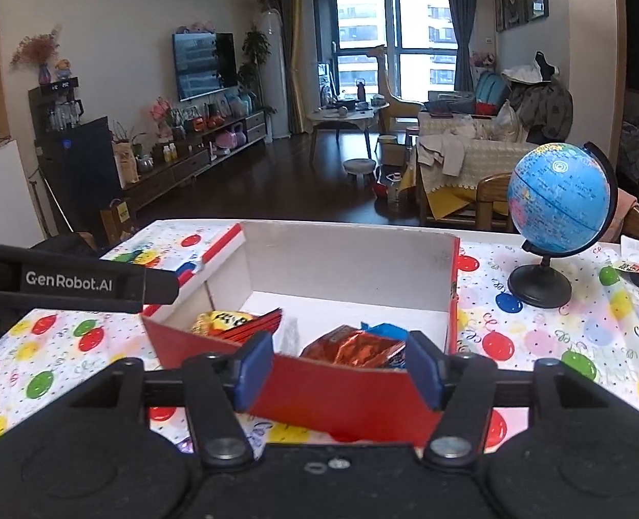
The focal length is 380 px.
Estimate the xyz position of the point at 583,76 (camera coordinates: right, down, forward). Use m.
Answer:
(1.380, -0.962, 1.477)

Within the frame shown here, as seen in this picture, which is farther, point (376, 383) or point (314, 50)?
point (314, 50)

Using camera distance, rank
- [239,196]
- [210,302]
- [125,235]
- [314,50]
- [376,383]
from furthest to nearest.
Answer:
[314,50] → [239,196] → [125,235] → [210,302] → [376,383]

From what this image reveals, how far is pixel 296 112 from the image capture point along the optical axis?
15.278 ft

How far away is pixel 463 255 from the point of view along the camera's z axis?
56.5cm

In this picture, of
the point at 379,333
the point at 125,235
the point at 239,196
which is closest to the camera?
the point at 379,333

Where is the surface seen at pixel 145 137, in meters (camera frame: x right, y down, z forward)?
(-1.509, -1.035, 2.929)

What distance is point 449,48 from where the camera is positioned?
4.053 metres

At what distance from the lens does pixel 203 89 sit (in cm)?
359.4

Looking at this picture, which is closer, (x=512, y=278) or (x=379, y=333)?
(x=379, y=333)

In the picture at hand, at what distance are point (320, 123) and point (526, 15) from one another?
2.124 metres

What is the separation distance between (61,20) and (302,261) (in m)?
2.806

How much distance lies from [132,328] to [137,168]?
2660 mm

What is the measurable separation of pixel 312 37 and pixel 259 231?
15.817 ft

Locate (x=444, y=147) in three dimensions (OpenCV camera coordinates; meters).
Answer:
(0.643, -0.580, 1.838)

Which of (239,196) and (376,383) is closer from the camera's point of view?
(376,383)

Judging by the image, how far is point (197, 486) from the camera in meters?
0.049

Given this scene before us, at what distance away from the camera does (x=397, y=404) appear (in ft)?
0.870

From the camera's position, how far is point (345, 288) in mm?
485

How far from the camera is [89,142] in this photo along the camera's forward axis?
6.690 ft

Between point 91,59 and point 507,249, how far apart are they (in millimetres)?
3000

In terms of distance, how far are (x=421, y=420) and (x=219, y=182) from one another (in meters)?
3.374

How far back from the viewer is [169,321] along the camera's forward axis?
36.1cm
